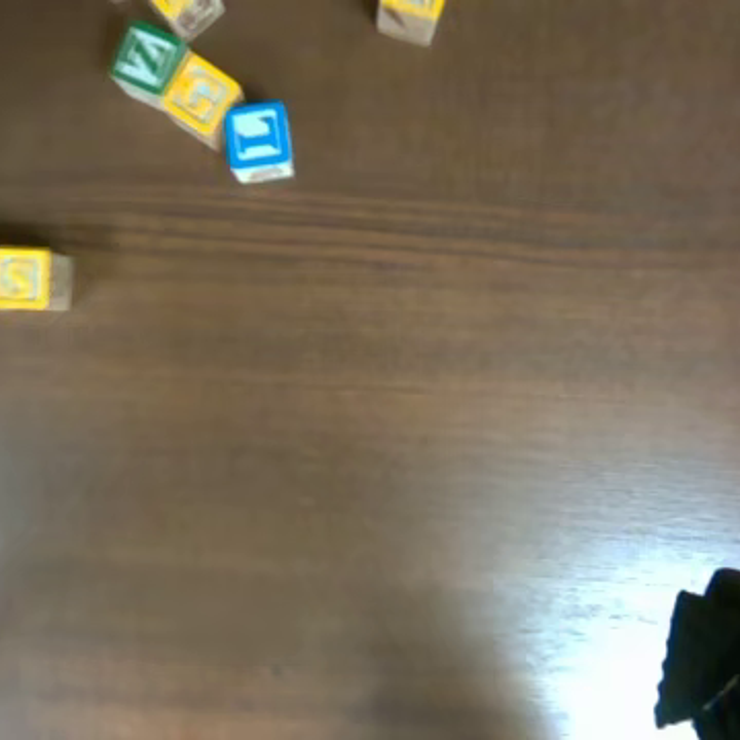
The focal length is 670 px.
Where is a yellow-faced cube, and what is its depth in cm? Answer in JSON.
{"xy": [202, 95], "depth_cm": 33.3}
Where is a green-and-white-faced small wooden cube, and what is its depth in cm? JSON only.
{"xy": [153, 50], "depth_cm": 33.3}
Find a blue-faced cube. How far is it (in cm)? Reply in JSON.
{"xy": [257, 134], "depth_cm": 33.2}
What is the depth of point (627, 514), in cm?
36.2
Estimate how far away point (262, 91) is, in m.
0.361
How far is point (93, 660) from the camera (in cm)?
38.9
